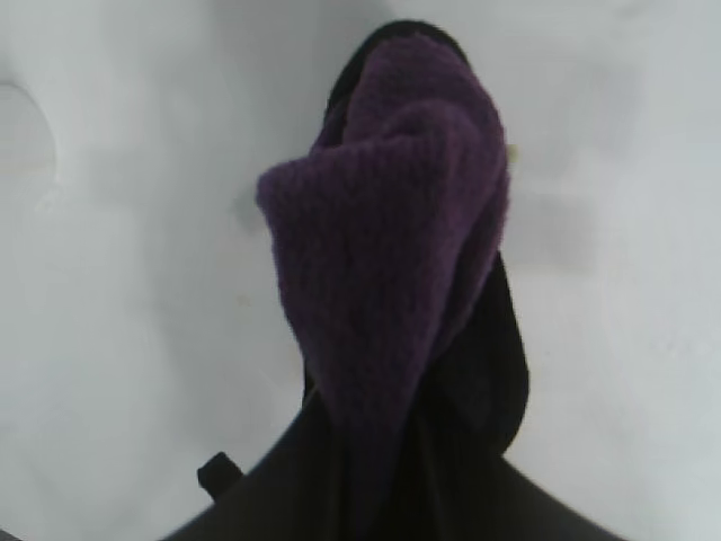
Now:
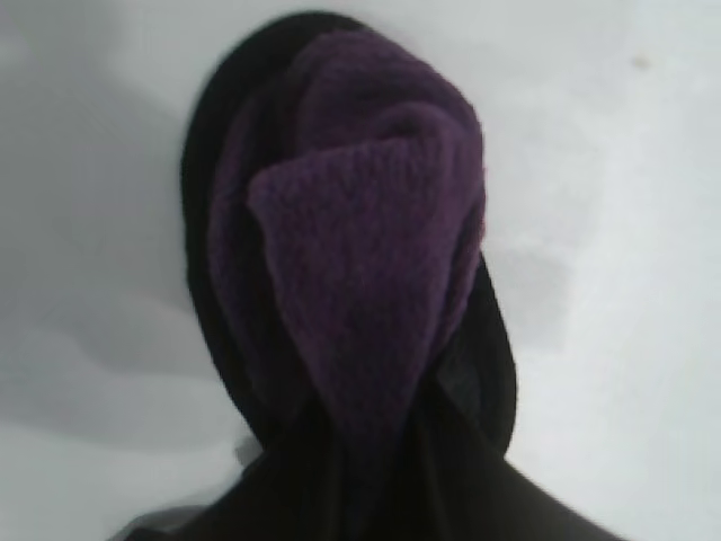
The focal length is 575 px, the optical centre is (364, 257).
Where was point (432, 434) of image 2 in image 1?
on the gripper
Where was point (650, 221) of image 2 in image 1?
out of view
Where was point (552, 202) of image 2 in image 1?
out of view
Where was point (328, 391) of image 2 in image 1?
on the gripper
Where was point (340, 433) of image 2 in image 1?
on the gripper
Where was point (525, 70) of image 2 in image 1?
out of view
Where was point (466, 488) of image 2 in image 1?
on the gripper
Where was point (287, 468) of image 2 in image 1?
on the gripper
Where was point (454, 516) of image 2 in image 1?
on the gripper
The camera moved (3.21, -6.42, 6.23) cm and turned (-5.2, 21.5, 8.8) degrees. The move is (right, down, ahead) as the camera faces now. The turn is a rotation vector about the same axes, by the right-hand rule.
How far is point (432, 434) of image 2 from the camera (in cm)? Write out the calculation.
In image 1: it moves with the camera, so can't triangulate
Estimated depth: about 8.8 cm
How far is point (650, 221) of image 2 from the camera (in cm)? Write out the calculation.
In image 1: out of view, so can't triangulate
Estimated depth: about 13.6 cm
